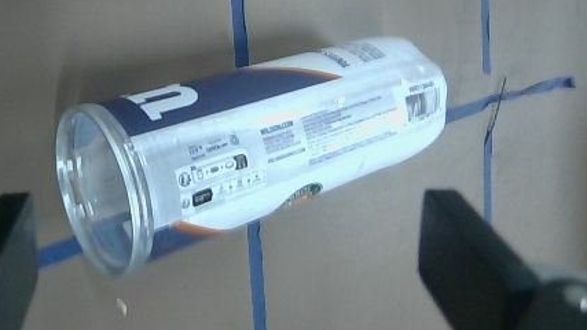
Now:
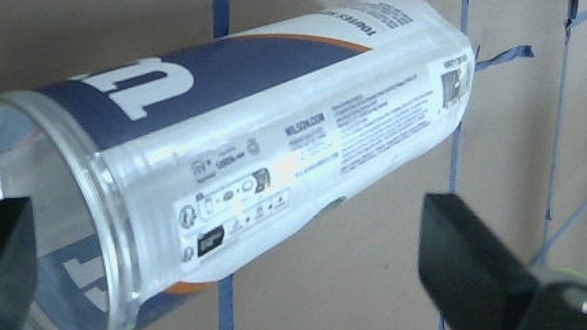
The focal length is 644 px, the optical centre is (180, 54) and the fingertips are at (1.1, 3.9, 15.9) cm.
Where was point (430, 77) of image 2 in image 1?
[395, 98]
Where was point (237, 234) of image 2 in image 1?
[223, 195]
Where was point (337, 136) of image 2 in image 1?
[304, 137]
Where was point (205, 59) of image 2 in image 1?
[211, 84]
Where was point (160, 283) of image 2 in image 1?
[166, 221]
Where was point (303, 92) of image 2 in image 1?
[277, 106]
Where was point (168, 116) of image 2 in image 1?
[175, 118]
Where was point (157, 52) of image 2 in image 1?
[182, 80]
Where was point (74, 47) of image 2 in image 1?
[132, 80]
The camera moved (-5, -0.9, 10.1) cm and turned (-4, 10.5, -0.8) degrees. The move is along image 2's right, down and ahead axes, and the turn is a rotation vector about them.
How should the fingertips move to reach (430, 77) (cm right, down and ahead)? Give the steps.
In image 1: (395, 98)
Lens distortion: small
Corrected for the turn = (395, 98) rotated by (4, -10.5, 0.8) degrees = (269, 54)
Disparity in x = 269 − 430 = -161 px
Pixels from centre = 269 − 180 = 89 px
Depth = (focal length × move right − pixels from centre × move ahead) ÷ disparity = (644 × (-5) − 89 × 10.1) ÷ (-161) = (-3220 − 898.9) ÷ (-161) = -4118.9 ÷ (-161) = 25.6 cm
Right of the camera = (x − centre x) × depth ÷ focal length = (430 − 180) × 25.6 ÷ 644 = 9.9 cm
Down from the camera = (y − centre y) × depth ÷ focal length = (77 − 54) × 25.6 ÷ 644 = 0.9 cm
Offset = (right, down, depth) − fingertips = (9.9, 0.9, 25.6) − (1.1, 3.9, 15.9) = (8.8, -3.0, 9.7) cm
Is that point where the fingertips would close? no
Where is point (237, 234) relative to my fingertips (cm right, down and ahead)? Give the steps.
In image 1: (223, 195)
Lens distortion: small
Corrected for the turn = (223, 195) rotated by (4, -10.5, 0.8) degrees = (103, 149)
Disparity in x = 103 − 237 = -134 px
Pixels from centre = 103 − 180 = -77 px
Depth = (focal length × move right − pixels from centre × move ahead) ÷ disparity = (644 × (-5) − (-77) × 10.1) ÷ (-134) = (-3220 − (-777.7)) ÷ (-134) = -2442.3 ÷ (-134) = 18.2 cm
Right of the camera = (x − centre x) × depth ÷ focal length = (237 − 180) × 18.2 ÷ 644 = 1.6 cm
Down from the camera = (y − centre y) × depth ÷ focal length = (234 − 54) × 18.2 ÷ 644 = 5.1 cm
Offset = (right, down, depth) − fingertips = (1.6, 5.1, 18.2) − (1.1, 3.9, 15.9) = (0.5, 1.2, 2.3) cm
Is that point where the fingertips would close? no
